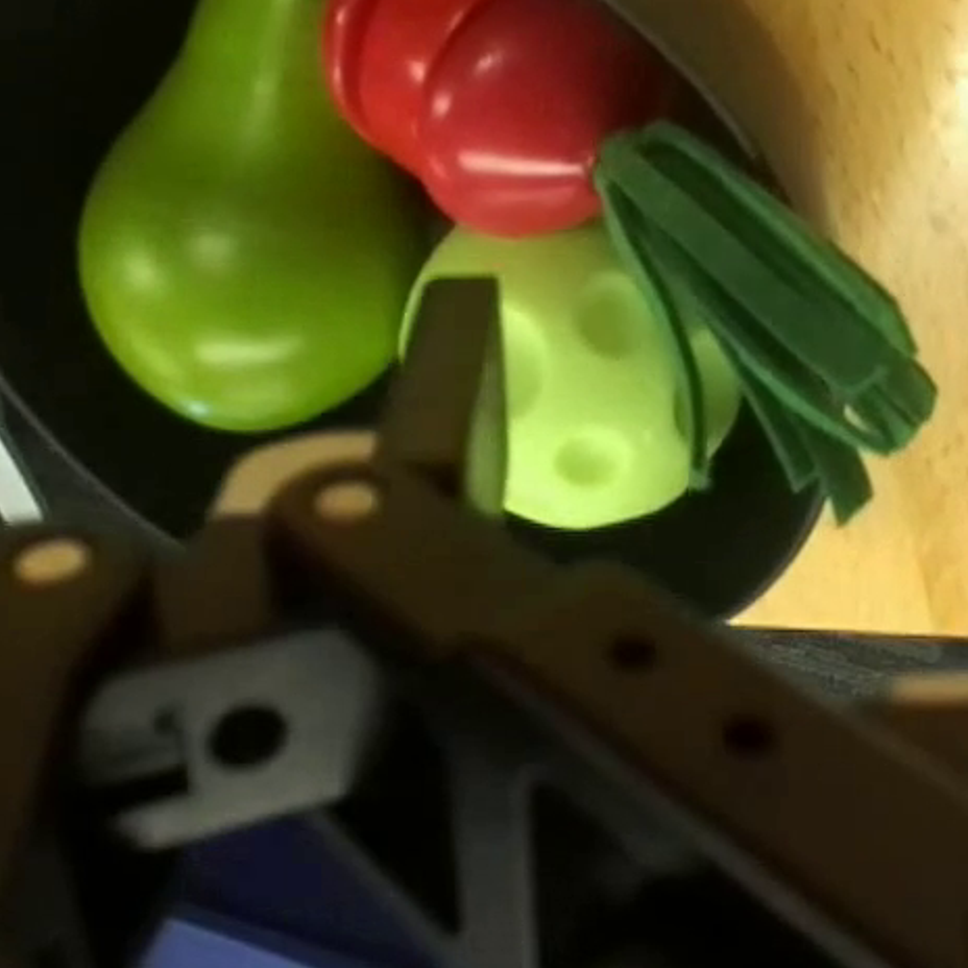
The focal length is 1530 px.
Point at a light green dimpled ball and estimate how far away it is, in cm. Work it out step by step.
Position in the image: (585, 428)
Edge pixels: (541, 237), (630, 519)
Size in pixels = √((630 - 541)² + (519 - 237)²) = 296 px
Actual size ≈ 5.3 cm
Depth = focal length · actual size / size in pixels = 1530 · 5.3 / 296 = 27.4 cm
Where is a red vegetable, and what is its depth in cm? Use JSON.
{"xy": [501, 92], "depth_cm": 23.2}
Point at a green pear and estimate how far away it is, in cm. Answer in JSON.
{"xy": [251, 218], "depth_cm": 26.7}
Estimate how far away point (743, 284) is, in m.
0.217
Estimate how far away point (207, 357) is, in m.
0.273
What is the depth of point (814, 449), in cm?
22.6
